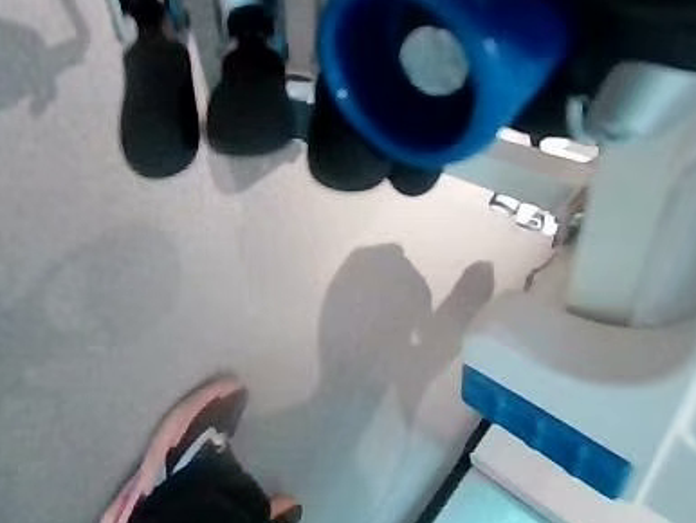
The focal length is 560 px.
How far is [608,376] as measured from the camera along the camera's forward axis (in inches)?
14.31

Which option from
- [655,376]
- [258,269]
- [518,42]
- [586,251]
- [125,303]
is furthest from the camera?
[258,269]

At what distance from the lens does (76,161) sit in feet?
1.784

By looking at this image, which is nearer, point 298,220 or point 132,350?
point 132,350

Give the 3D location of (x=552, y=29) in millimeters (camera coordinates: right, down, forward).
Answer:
(27, -30, 74)

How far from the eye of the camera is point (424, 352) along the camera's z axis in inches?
51.81

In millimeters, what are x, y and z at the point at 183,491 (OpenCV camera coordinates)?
(-210, 291, 722)

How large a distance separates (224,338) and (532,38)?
2.469ft

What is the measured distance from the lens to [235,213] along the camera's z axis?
723 millimetres

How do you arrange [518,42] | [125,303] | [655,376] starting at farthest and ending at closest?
[125,303], [655,376], [518,42]

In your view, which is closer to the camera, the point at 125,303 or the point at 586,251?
the point at 586,251

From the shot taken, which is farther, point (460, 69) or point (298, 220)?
point (298, 220)

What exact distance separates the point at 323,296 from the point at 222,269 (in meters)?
0.232

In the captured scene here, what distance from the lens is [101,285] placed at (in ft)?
2.015

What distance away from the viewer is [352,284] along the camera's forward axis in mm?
984

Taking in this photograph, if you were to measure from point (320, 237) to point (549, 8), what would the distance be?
31.59 inches

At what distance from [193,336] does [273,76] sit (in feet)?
2.197

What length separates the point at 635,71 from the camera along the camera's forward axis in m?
0.075

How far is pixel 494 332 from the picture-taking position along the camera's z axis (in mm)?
408

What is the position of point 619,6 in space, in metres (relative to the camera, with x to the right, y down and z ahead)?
(0.031, -0.029, 0.066)

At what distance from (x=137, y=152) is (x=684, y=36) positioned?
0.299ft

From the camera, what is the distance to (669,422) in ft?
1.130

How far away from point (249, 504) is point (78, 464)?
21.5cm
